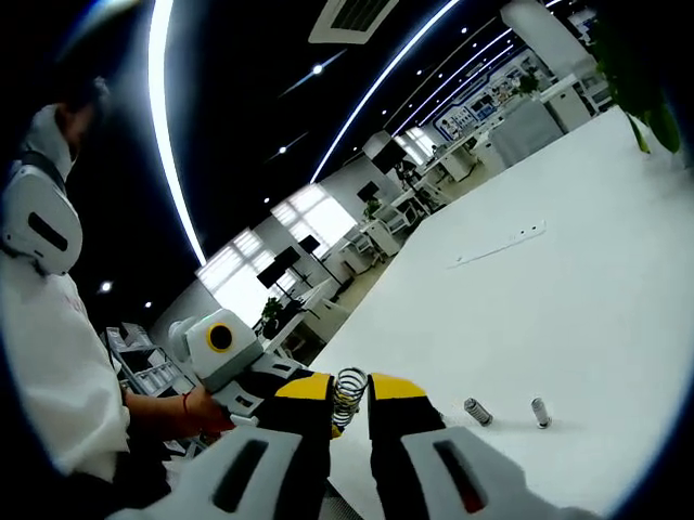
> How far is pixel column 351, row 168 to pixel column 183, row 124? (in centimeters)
Around 469.1 cm.
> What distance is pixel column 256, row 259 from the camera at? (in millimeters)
Roughly 4595 mm from the viewpoint.
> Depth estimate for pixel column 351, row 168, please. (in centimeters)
It's roughly 585.1 cm from the lens.
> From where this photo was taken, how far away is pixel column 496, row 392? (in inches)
It's about 8.5 in away.
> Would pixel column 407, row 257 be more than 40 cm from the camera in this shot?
yes
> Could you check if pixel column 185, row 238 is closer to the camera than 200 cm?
no
